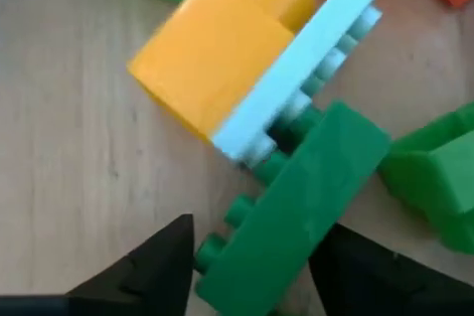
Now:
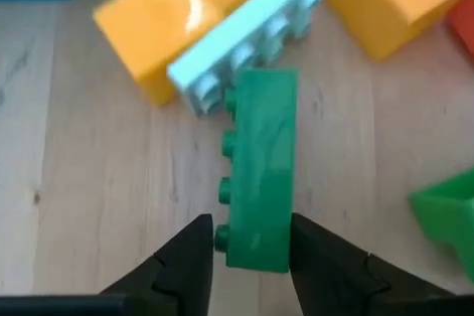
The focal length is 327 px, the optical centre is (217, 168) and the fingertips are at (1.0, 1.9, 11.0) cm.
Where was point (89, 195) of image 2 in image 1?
[17, 178]
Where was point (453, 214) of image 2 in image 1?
[418, 169]
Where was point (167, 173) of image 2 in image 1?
[104, 147]
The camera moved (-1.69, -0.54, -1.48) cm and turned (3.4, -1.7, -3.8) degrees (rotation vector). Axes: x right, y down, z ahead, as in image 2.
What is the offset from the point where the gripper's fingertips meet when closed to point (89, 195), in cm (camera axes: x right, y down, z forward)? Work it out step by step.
In image 1: (17, 178)
Lens distortion: small
With the camera's turn undone = (17, 178) rotated by (-3.4, 1.7, 3.8) degrees = (29, 184)
Parallax in x = 29 - 89 = -60 px
Pixels from centre = 29 - 217 = -188 px
Depth = (focal length * move right - pixels from centre * move ahead) / parallax = (327 * (-1.69) - (-188) * (-1.48)) / (-60) = (-552.63 - 278.24) / (-60) = -830.87 / (-60) = 13.8 cm
Right of the camera = (x - centre x) * depth / focal length = (89 - 217) * 13.8 / 327 = -5.4 cm
Down from the camera = (y - centre y) * depth / focal length = (195 - 168) * 13.8 / 327 = 1.1 cm
From the fingertips = (right, down, depth) - fingertips = (-5.4, 1.1, 13.8) - (1.0, 1.9, 11.0) = (-6.4, -0.8, 2.8) cm
Is that point where the fingertips would close? no
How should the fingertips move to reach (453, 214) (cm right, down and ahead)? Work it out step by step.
In image 1: (418, 169)
Lens distortion: small
With the camera's turn undone = (418, 169) rotated by (-3.4, 1.7, 3.8) degrees = (431, 203)
Parallax in x = 431 - 453 = -22 px
Pixels from centre = 431 - 217 = 214 px
Depth = (focal length * move right - pixels from centre * move ahead) / parallax = (327 * (-1.69) - 214 * (-1.48)) / (-22) = (-552.63 - (-316.72)) / (-22) = -235.91 / (-22) = 10.7 cm
Right of the camera = (x - centre x) * depth / focal length = (453 - 217) * 10.7 / 327 = 7.7 cm
Down from the camera = (y - centre y) * depth / focal length = (214 - 168) * 10.7 / 327 = 1.5 cm
From the fingertips = (right, down, depth) - fingertips = (7.7, 1.5, 10.7) - (1.0, 1.9, 11.0) = (6.7, -0.4, -0.3) cm
Is that point where the fingertips would close? no
